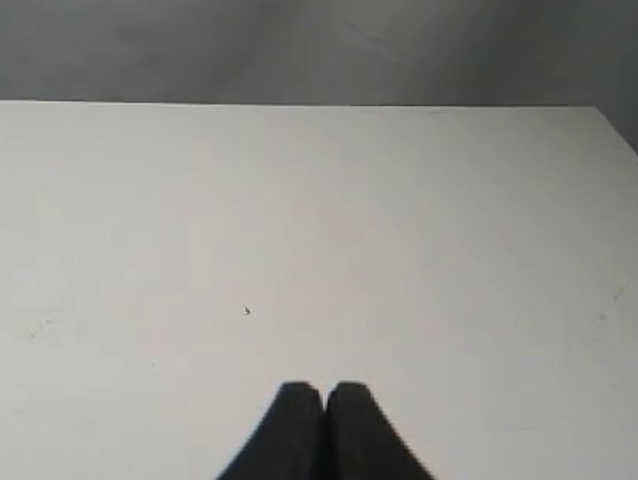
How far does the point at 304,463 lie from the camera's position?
0.293 feet

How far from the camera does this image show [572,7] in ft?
2.828

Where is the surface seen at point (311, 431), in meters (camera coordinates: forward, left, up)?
(0.098, 0.001, -0.024)

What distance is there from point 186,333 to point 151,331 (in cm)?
1.9

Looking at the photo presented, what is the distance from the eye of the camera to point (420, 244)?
1.646 ft

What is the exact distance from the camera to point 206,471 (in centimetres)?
33.9

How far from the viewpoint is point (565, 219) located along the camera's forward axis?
0.537 metres

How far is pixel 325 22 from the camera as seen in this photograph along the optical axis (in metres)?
0.873

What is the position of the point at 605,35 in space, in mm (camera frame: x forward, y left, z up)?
(879, -317, 226)

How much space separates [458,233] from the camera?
20.27 inches

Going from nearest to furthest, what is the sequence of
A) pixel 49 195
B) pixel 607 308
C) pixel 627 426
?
pixel 627 426
pixel 607 308
pixel 49 195

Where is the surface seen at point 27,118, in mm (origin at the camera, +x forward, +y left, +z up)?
(636, 236, 98)

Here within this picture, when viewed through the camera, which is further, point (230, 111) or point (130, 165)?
point (230, 111)

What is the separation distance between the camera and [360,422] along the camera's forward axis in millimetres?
101

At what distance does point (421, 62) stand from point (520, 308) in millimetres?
505

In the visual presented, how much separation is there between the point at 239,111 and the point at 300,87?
0.858 ft

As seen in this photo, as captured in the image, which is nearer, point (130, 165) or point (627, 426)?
point (627, 426)

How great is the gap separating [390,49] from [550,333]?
530 millimetres

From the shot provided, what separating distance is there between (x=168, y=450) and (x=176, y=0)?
0.633 m

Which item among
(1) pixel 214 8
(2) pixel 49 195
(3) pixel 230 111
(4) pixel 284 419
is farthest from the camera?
(1) pixel 214 8

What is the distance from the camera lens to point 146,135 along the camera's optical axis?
24.39 inches

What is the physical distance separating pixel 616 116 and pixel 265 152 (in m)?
0.516

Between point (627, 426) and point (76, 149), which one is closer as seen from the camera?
point (627, 426)
